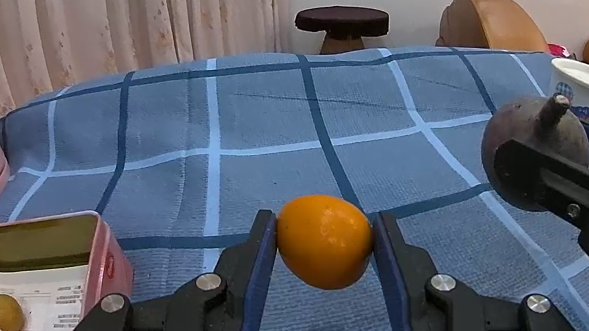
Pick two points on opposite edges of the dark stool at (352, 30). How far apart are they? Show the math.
Real span ≈ 52.8 cm
Edge pixels: (304, 30), (387, 30)
Span in pixels = 387 - 304 = 83 px
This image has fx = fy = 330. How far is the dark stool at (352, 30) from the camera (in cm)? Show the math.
Distance = focal length * real span / span in pixels = 330 * 52.8 / 83 = 209.9 cm
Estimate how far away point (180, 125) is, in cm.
31.3
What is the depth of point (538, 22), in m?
2.02
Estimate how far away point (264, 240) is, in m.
0.10
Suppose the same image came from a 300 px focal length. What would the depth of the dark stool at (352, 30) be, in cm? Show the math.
Distance = focal length * real span / span in pixels = 300 * 52.8 / 83 = 190.8 cm
